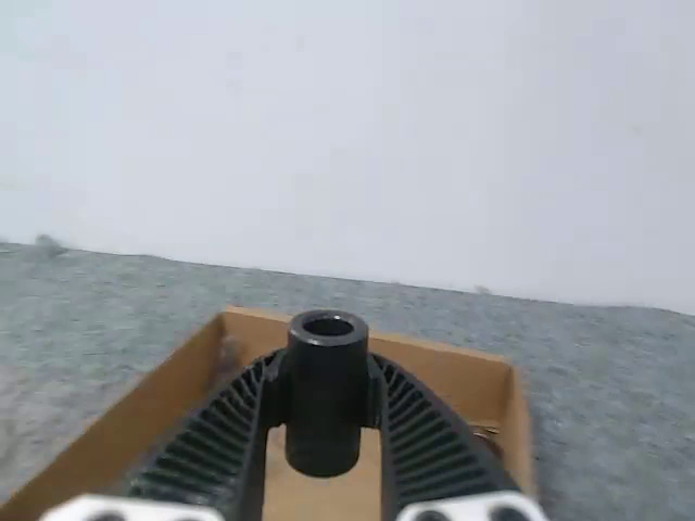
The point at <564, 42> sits 30.9 centimeters from the camera.
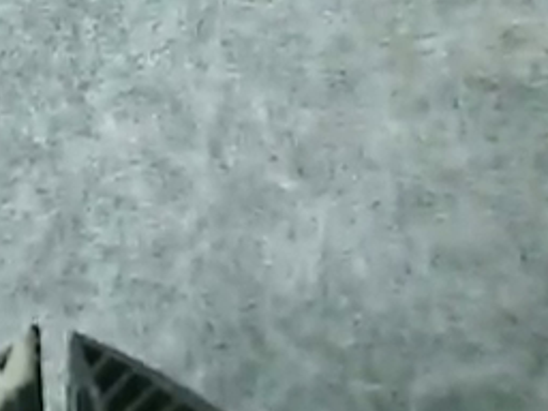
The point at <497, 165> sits 21.3 centimeters from the camera.
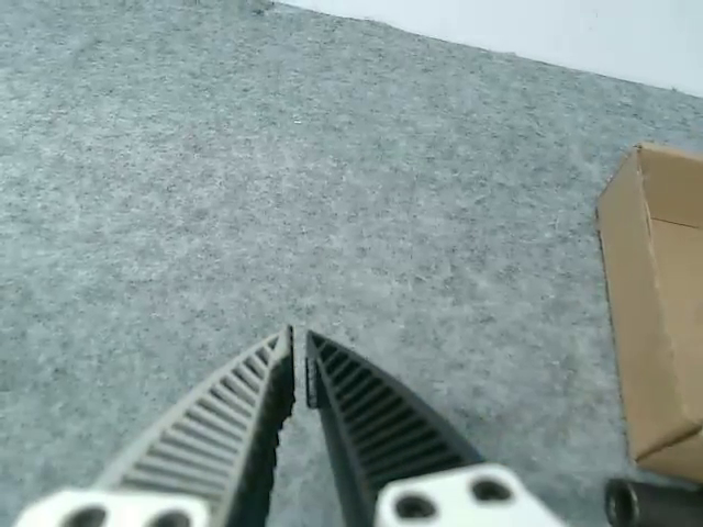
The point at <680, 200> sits 30.4 centimeters from the camera.
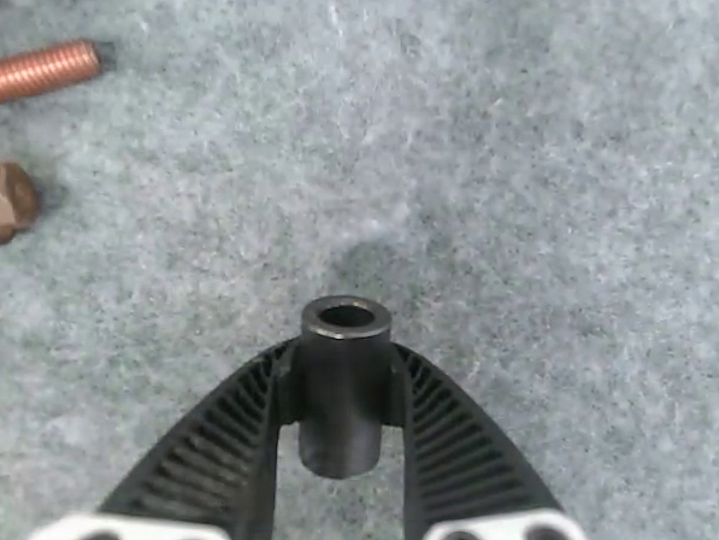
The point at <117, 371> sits 13.8 centimeters from the camera.
